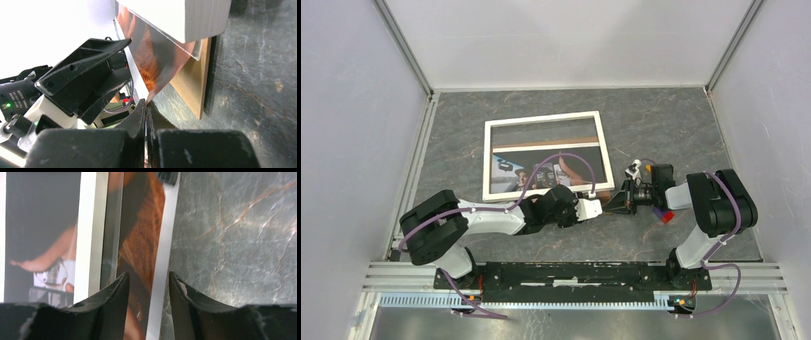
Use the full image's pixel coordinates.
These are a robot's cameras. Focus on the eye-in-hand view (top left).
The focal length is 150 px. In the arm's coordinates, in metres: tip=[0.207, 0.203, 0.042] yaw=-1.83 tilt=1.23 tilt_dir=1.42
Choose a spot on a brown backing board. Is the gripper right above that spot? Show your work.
Brown backing board: pixel (196, 80)
Where the gripper would land: (177, 91)
Gap right in the picture ~ 0.017 m
Gap up in the picture ~ 0.042 m
Picture right, in the arm's axes = (cos(yaw), sin(yaw)) = (cos(-1.83), sin(-1.83)) = (-0.256, -0.967)
Picture up, in the arm's axes = (-sin(yaw), cos(yaw)) = (0.967, -0.256)
Move = gap right * picture right + gap up * picture up = 0.017 * (-0.256, -0.967) + 0.042 * (0.967, -0.256) = (0.036, -0.027) m
New position = tip + move = (0.207, 0.203) + (0.036, -0.027) = (0.243, 0.176) m
Distance to move = sqrt(0.036**2 + (-0.027)**2) = 0.045 m
Lined up (within 0.02 m)? 0.045 >= 0.02, so no
